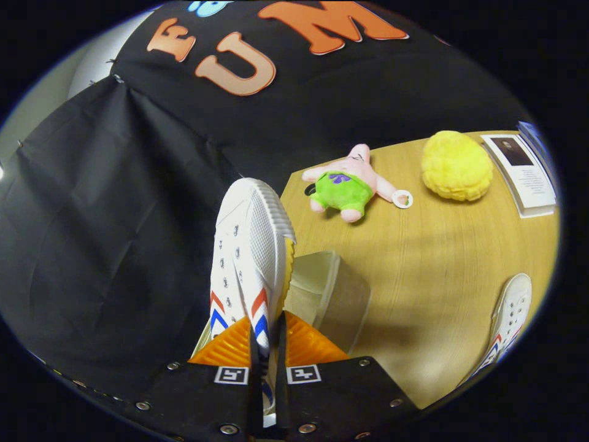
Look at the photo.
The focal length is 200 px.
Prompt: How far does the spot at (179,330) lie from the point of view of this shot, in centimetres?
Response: 71.3cm

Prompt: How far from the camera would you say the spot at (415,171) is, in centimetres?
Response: 44.4cm

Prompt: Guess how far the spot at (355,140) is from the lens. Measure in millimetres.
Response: 702mm

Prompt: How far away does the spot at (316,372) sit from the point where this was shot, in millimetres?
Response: 60mm

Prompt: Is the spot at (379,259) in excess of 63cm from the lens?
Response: no

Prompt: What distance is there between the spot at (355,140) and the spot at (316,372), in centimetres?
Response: 80.7cm

